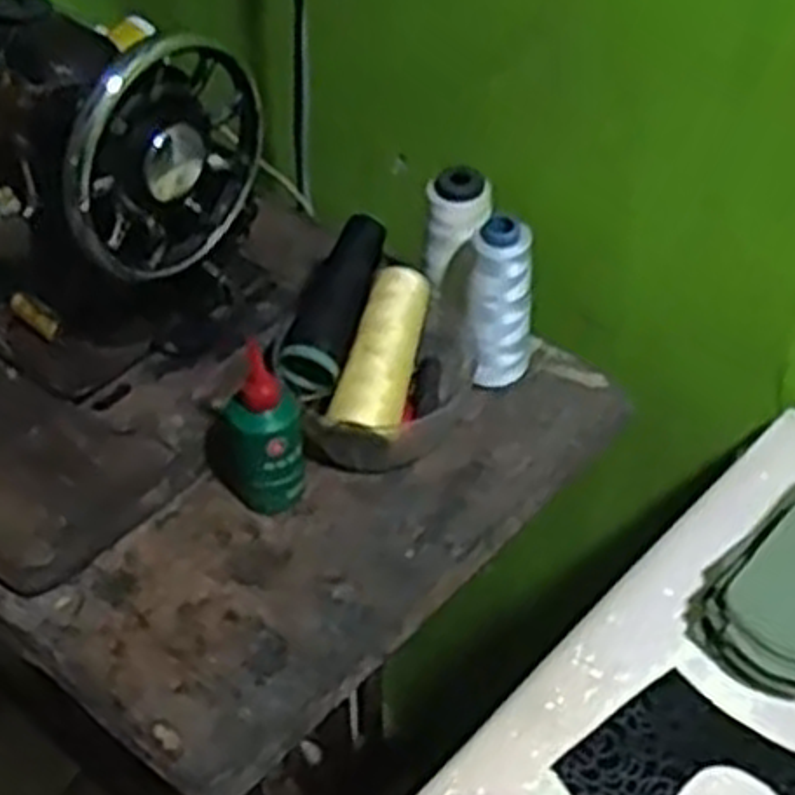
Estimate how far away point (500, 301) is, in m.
0.72
